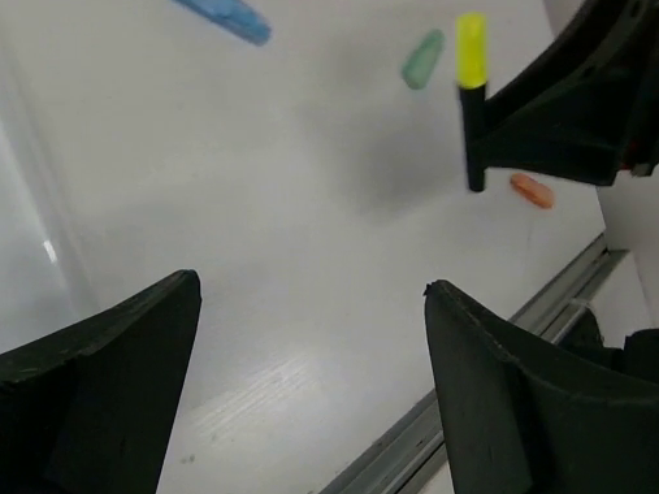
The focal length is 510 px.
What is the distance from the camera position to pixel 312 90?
1.393 ft

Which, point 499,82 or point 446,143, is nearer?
point 446,143

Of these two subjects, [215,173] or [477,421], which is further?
[215,173]

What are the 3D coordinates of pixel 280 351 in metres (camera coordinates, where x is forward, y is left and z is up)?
(0.378, 0.036, -0.076)

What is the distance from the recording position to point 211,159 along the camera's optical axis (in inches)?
14.04

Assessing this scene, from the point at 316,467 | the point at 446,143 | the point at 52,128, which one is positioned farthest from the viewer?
the point at 446,143

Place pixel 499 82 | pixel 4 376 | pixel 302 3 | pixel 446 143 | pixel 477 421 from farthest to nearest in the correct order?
pixel 499 82, pixel 446 143, pixel 302 3, pixel 477 421, pixel 4 376

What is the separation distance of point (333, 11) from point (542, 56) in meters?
0.225

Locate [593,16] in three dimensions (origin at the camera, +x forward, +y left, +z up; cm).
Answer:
(26.7, -14.2, 12.4)

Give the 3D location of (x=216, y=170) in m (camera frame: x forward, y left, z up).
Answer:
(0.359, 0.080, 0.054)

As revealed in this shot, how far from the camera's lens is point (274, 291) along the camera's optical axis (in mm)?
380

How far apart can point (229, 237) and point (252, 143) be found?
0.245ft

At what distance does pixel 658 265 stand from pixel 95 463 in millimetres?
907

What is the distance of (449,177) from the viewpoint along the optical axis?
21.05 inches

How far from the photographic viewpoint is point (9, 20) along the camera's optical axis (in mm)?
282

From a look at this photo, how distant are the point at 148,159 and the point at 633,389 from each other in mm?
312

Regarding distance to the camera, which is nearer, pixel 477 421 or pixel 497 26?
pixel 477 421

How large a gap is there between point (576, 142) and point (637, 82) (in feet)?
0.138

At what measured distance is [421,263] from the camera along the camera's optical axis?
0.491 m

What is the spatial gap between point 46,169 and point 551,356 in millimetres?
289

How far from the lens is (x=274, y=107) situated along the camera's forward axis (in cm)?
39.7

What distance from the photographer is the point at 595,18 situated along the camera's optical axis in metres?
0.268

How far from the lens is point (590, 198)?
761mm
